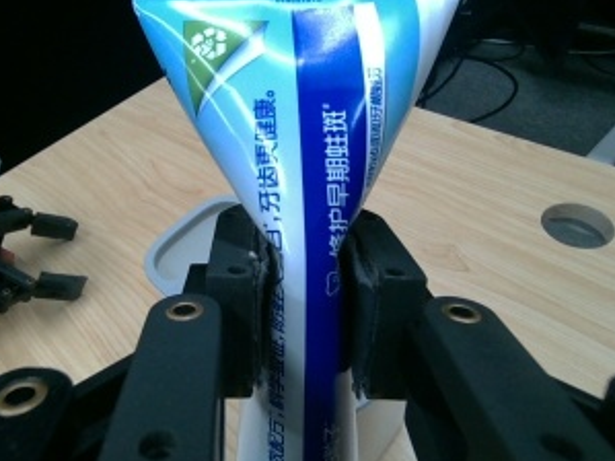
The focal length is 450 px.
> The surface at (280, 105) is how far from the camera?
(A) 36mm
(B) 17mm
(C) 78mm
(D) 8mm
C
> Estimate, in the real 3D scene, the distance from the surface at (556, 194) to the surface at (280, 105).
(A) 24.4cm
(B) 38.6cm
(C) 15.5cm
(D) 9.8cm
B
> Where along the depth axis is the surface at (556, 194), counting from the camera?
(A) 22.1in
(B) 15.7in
B
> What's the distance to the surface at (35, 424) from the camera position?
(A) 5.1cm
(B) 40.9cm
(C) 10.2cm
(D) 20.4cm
A
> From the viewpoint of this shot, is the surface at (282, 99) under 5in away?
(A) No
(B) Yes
B
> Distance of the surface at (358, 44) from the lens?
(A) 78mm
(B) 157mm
A
